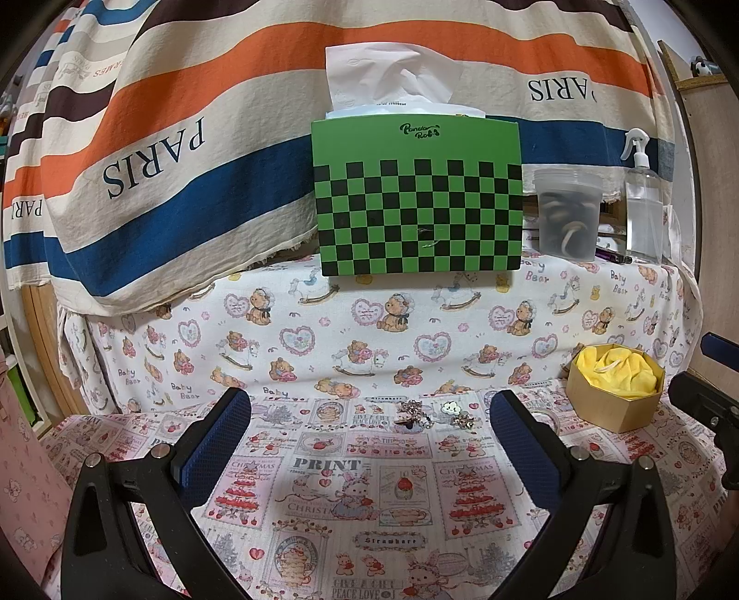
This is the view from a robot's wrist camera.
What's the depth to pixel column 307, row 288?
0.258 metres.
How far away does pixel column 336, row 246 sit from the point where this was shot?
0.225 metres.
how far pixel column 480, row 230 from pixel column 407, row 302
0.092 metres.
